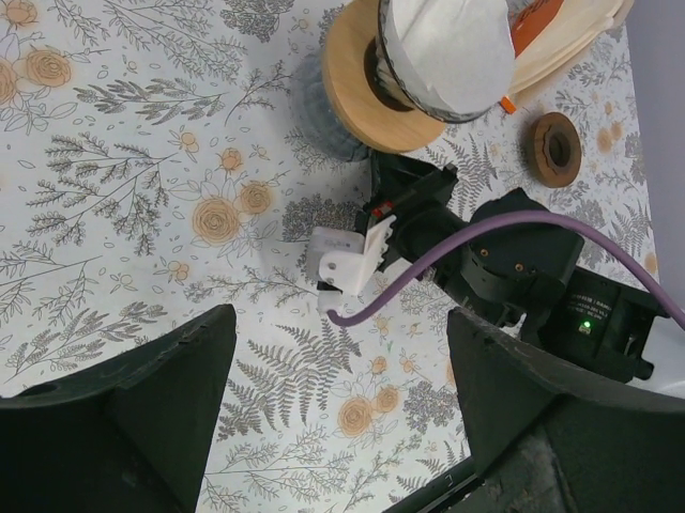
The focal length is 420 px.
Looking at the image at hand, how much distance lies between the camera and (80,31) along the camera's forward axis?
1.019ft

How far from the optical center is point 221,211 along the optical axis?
0.360 meters

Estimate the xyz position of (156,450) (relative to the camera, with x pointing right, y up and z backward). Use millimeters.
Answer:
(-40, -40, -87)

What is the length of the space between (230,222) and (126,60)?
0.150 m

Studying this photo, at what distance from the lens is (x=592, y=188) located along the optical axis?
63.0cm

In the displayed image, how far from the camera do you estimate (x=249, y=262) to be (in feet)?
1.224

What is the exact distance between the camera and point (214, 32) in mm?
358

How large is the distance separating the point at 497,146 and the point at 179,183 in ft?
1.272

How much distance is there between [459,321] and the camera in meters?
0.132

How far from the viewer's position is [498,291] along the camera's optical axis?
0.899ft

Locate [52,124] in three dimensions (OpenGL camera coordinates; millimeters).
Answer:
(-213, 100, -302)

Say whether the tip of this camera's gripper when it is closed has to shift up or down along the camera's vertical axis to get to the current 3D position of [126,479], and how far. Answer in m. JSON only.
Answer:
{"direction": "down", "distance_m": 0.021}

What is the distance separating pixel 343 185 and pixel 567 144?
13.54 inches

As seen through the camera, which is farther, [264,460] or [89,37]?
[264,460]

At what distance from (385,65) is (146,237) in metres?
0.224

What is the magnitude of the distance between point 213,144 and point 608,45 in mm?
656

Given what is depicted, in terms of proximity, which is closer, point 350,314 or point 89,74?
point 89,74

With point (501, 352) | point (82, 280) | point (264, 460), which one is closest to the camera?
point (501, 352)

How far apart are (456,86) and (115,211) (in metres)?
0.265

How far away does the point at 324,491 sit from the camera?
0.407m

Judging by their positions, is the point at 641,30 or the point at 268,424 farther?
the point at 641,30

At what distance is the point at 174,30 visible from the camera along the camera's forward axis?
1.125 ft

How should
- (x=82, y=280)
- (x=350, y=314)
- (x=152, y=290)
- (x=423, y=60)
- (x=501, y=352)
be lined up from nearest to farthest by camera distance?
(x=501, y=352) → (x=423, y=60) → (x=82, y=280) → (x=152, y=290) → (x=350, y=314)

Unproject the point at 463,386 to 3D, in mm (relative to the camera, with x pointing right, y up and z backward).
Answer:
(37, -39, -127)

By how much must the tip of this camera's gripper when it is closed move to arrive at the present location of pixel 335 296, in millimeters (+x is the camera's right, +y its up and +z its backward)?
(-5, -10, -192)

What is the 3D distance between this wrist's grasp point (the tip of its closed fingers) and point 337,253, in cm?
17.0

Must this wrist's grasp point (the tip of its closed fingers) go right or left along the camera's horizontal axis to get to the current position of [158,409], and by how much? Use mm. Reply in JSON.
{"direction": "left", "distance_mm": 38}
